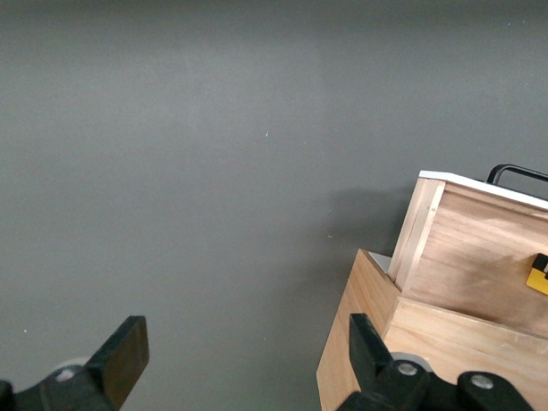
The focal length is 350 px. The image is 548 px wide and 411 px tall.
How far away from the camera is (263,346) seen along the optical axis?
25.77 inches

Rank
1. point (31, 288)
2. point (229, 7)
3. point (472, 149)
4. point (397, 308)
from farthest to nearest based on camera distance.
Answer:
1. point (31, 288)
2. point (472, 149)
3. point (229, 7)
4. point (397, 308)

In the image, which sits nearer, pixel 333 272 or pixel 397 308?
pixel 397 308

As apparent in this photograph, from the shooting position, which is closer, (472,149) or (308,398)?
(472,149)

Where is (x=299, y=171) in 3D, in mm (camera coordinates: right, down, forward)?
(44, -57, 587)

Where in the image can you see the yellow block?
[543, 277]

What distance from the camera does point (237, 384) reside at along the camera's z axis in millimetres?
673

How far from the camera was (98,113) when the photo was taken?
0.574 metres

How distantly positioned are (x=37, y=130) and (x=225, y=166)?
12.89 inches

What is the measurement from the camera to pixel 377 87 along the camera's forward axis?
0.557 meters

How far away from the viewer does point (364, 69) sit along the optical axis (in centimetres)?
55.3

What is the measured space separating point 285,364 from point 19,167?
60.0 centimetres

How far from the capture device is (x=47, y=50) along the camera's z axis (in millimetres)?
557

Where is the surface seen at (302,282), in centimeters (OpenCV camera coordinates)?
(5.2, 14.0, 62.7)

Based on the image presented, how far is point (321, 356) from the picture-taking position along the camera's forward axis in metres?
0.656

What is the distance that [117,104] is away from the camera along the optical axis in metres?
0.571

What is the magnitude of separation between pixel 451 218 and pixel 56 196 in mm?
634

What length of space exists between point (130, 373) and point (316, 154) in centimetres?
49.0
